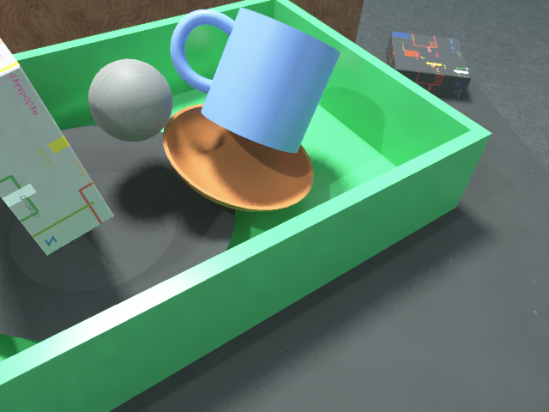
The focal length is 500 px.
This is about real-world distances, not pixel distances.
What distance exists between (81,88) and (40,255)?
0.516ft

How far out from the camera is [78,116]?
436 mm

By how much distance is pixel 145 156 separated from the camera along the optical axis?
40.3 centimetres

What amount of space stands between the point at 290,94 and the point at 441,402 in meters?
0.212

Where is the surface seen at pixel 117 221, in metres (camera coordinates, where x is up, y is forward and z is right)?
(-0.011, 0.362, -0.113)

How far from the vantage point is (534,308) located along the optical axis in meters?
0.343

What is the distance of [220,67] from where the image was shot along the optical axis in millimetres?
346

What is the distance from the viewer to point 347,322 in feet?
1.065

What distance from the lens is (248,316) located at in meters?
0.304

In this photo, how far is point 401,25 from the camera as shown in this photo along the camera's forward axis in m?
2.038

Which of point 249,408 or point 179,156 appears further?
point 179,156

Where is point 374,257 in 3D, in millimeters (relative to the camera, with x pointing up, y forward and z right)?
(-37, 364, 73)

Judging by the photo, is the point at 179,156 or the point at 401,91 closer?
the point at 179,156

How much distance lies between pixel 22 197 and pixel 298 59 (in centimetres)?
18.5

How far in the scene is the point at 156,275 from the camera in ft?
1.069

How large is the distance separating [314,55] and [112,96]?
0.439 feet

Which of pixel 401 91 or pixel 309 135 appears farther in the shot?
pixel 309 135
